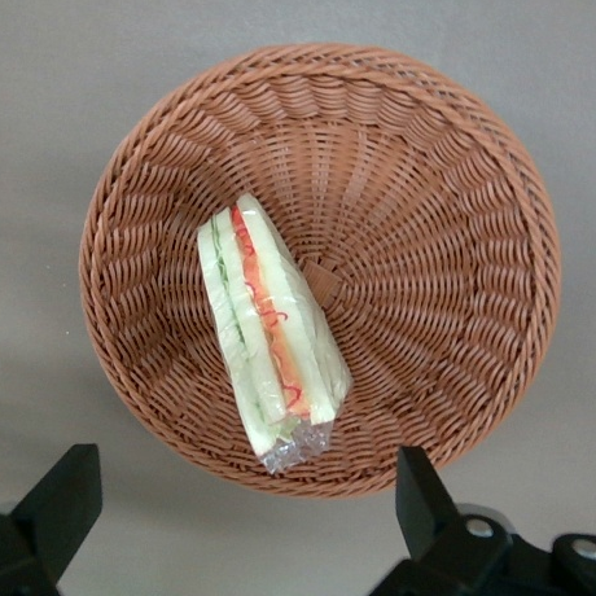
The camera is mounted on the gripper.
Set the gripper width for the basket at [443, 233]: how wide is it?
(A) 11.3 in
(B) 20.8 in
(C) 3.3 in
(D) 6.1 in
(A) 11.3 in
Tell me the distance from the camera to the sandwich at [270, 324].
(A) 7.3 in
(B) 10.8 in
(B) 10.8 in
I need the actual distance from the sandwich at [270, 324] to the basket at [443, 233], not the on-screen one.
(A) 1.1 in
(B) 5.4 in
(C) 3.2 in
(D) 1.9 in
(B) 5.4 in
